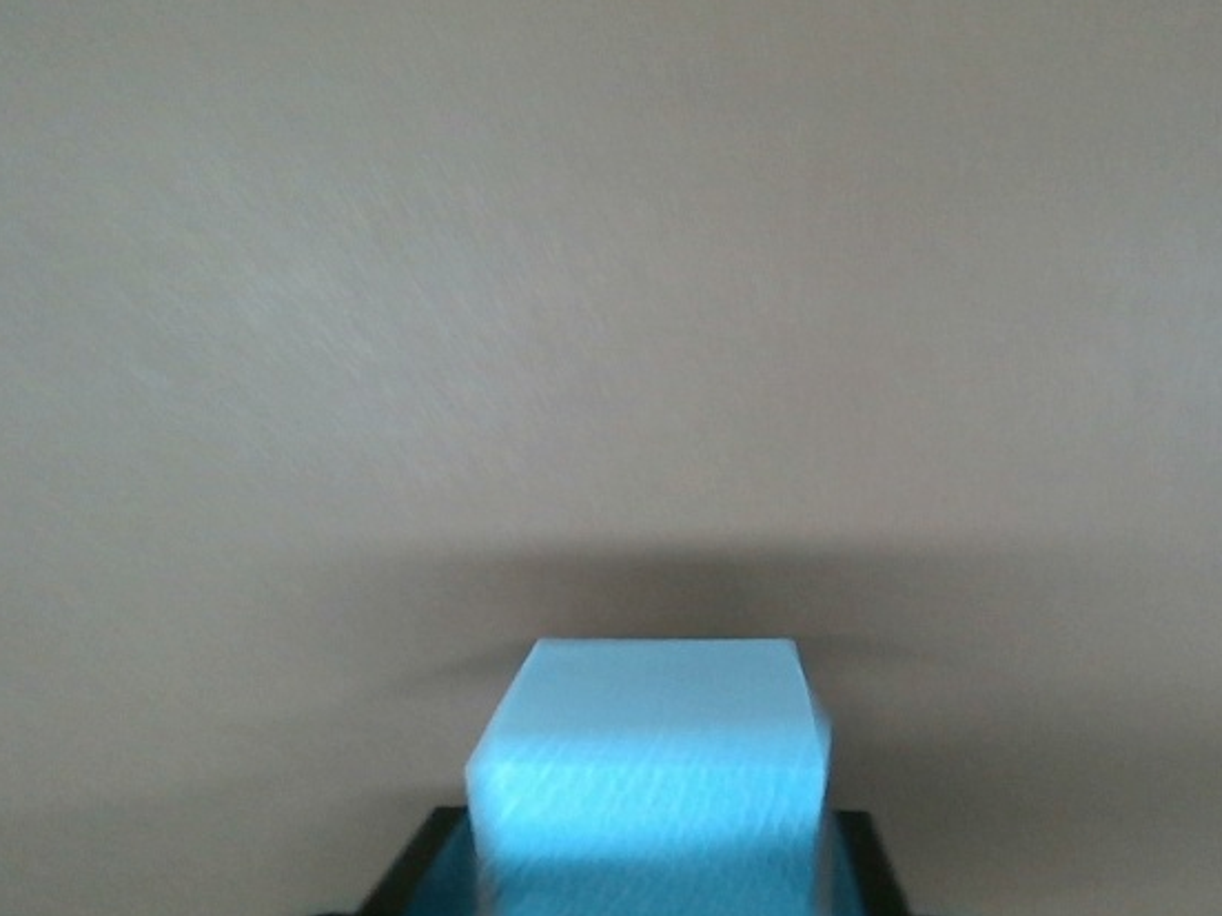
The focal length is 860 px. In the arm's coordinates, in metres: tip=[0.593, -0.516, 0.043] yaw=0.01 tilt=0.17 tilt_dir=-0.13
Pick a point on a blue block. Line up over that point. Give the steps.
Blue block: at (648, 759)
Going straight down, the gripper lands at: (651, 847)
Offset right in the picture ≈ -0.002 m
Offset up in the picture ≈ 0.024 m
Picture right, in the arm's axes = (cos(yaw), sin(yaw)) = (cos(0.01), sin(0.01)) = (1.000, 0.010)
Picture up, in the arm's axes = (-sin(yaw), cos(yaw)) = (-0.010, 1.000)
Move = offset right × picture right + offset up × picture up = -0.002 × (1.000, 0.010) + 0.024 × (-0.010, 1.000) = (-0.002, 0.024) m
Goal = tip + move = (0.593, -0.516) + (-0.002, 0.024) = (0.591, -0.492) m
Length of the move = √((-0.002)² + 0.024²) = 0.024 m
Lined up already (within 0.02 m)? 0.024 ≥ 0.02, so no
